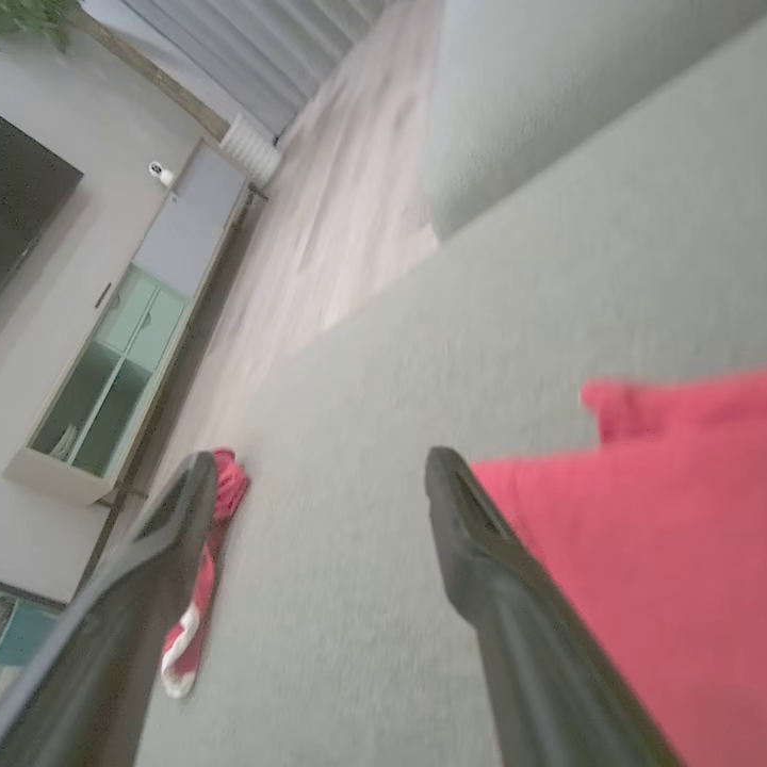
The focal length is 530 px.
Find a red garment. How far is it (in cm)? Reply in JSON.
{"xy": [179, 674], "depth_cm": 36.5}
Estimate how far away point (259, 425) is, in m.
0.502
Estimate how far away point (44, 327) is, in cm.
242.3
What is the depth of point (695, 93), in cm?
23.5
